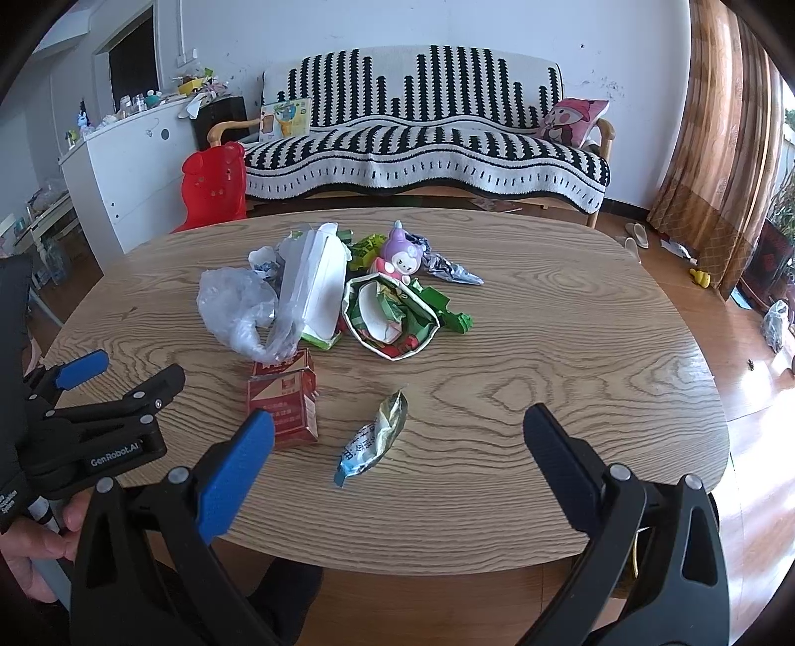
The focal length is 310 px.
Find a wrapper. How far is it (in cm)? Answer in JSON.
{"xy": [373, 438], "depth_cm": 22.1}
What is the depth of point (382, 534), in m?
0.18
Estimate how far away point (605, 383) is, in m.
0.26
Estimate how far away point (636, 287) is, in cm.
36.4
